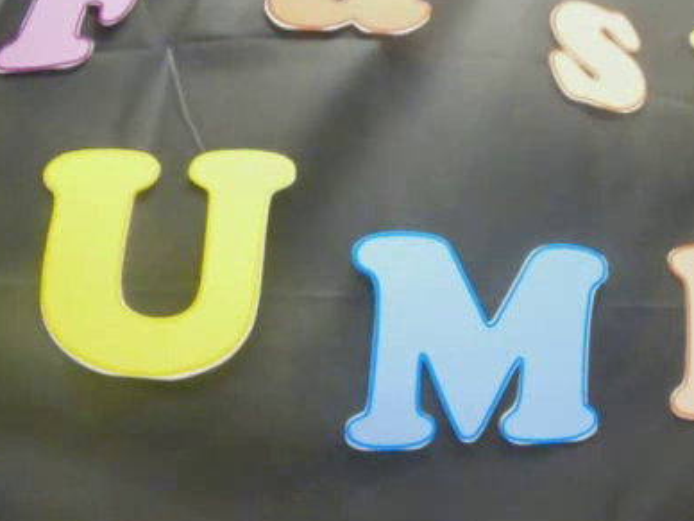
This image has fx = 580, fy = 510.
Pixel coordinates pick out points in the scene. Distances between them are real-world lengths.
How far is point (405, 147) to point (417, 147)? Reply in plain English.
2 centimetres or so.
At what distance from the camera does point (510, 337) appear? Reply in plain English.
Roughly 76 centimetres from the viewpoint.
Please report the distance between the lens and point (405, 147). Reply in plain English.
It's roughly 81 centimetres from the lens.
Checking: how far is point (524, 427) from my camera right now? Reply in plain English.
I'd estimate 75 centimetres.
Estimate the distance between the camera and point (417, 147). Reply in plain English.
That's 81 centimetres.
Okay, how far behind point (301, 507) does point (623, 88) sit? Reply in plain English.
by 13 centimetres
